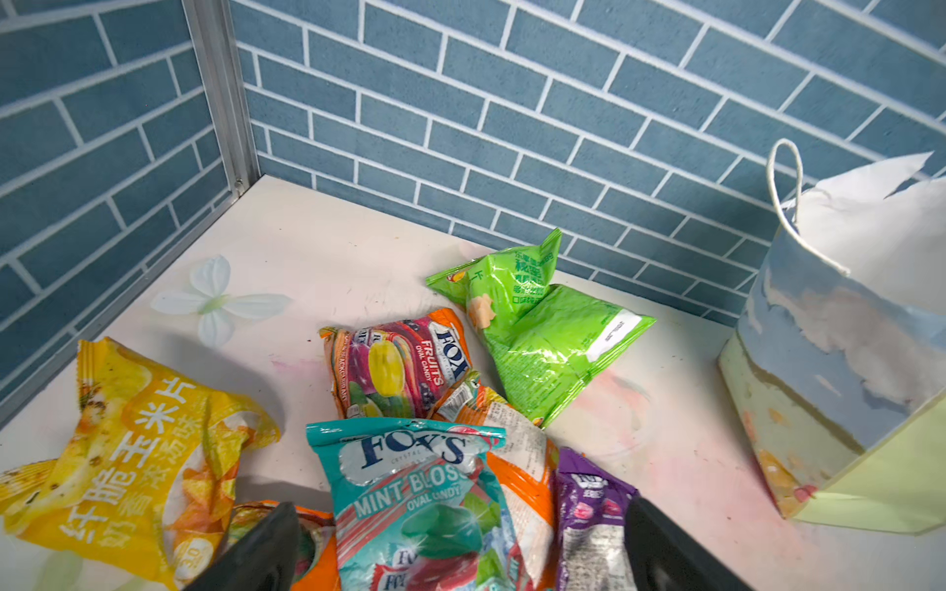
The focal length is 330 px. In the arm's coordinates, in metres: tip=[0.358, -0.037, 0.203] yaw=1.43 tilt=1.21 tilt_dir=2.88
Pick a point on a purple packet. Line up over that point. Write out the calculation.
Purple packet: pixel (589, 511)
Spot straight below the gripper: (393, 566)
Error right in the image ≈ 0.146 m
Error up in the image ≈ 0.038 m
Image right, in the arm's axes = (cos(yaw), sin(yaw)) = (cos(1.43), sin(1.43)) = (0.140, 0.990)
Image up, in the arm's axes = (-sin(yaw), cos(yaw)) = (-0.990, 0.140)
Move = error right × image right + error up × image up = 0.146 × (0.140, 0.990) + 0.038 × (-0.990, 0.140) = (-0.017, 0.150) m
Target = tip + move = (0.358, -0.037) + (-0.017, 0.150) = (0.341, 0.113) m
Distance to move = √((-0.017)² + 0.150²) = 0.151 m
Already lined up (within 0.02 m)? 0.151 ≥ 0.02, so no
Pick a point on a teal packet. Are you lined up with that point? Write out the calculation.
Teal packet: pixel (414, 502)
Spot straight below the gripper: (393, 566)
Error right in the image ≈ 0.006 m
Error up in the image ≈ 0.027 m
Image right, in the arm's axes = (cos(yaw), sin(yaw)) = (cos(1.43), sin(1.43)) = (0.140, 0.990)
Image up, in the arm's axes = (-sin(yaw), cos(yaw)) = (-0.990, 0.140)
Move = error right × image right + error up × image up = 0.006 × (0.140, 0.990) + 0.027 × (-0.990, 0.140) = (-0.026, 0.010) m
Target = tip + move = (0.358, -0.037) + (-0.026, 0.010) = (0.332, -0.027) m
Distance to move = √((-0.026)² + 0.010²) = 0.028 m
Lined up (within 0.02 m)? 0.028 ≥ 0.02, so no
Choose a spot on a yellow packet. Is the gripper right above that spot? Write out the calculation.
Yellow packet: pixel (128, 451)
Spot straight below the gripper: (393, 566)
Error right in the image ≈ -0.149 m
Error up in the image ≈ 0.042 m
Image right, in the arm's axes = (cos(yaw), sin(yaw)) = (cos(1.43), sin(1.43)) = (0.140, 0.990)
Image up, in the arm's axes = (-sin(yaw), cos(yaw)) = (-0.990, 0.140)
Move = error right × image right + error up × image up = -0.149 × (0.140, 0.990) + 0.042 × (-0.990, 0.140) = (-0.062, -0.142) m
Target = tip + move = (0.358, -0.037) + (-0.062, -0.142) = (0.296, -0.179) m
Distance to move = √((-0.062)² + (-0.142)²) = 0.155 m
Lined up (within 0.02 m)? 0.155 ≥ 0.02, so no
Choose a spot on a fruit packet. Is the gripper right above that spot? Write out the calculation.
Fruit packet: pixel (393, 363)
Spot straight below the gripper: (393, 566)
Error right in the image ≈ -0.015 m
Error up in the image ≈ 0.137 m
Image right, in the arm's axes = (cos(yaw), sin(yaw)) = (cos(1.43), sin(1.43)) = (0.140, 0.990)
Image up, in the arm's axes = (-sin(yaw), cos(yaw)) = (-0.990, 0.140)
Move = error right × image right + error up × image up = -0.015 × (0.140, 0.990) + 0.137 × (-0.990, 0.140) = (-0.138, 0.004) m
Target = tip + move = (0.358, -0.037) + (-0.138, 0.004) = (0.220, -0.033) m
Distance to move = √((-0.138)² + 0.004²) = 0.138 m
Lined up (within 0.02 m)? 0.138 ≥ 0.02, so no
